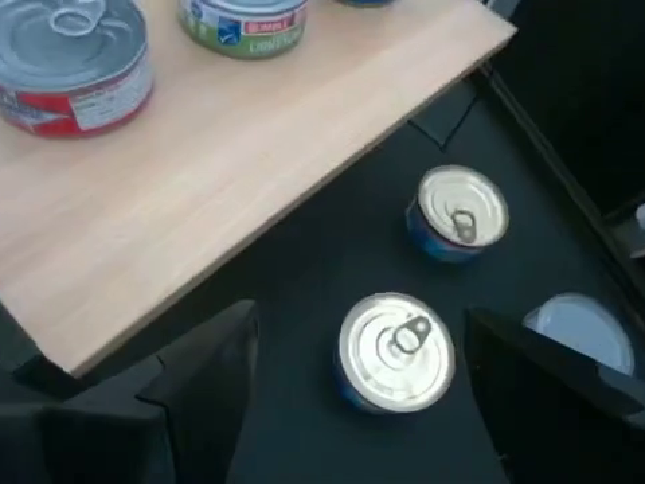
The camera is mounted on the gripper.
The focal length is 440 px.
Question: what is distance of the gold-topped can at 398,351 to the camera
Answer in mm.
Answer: 311 mm

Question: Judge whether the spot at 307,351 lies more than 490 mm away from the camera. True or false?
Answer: false

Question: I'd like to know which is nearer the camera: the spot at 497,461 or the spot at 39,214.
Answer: the spot at 39,214

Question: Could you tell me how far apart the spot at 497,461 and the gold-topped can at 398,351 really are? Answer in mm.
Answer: 120 mm

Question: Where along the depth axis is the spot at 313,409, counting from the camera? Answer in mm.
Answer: 321 mm

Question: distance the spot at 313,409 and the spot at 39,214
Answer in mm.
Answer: 221 mm

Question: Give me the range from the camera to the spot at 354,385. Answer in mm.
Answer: 296 mm

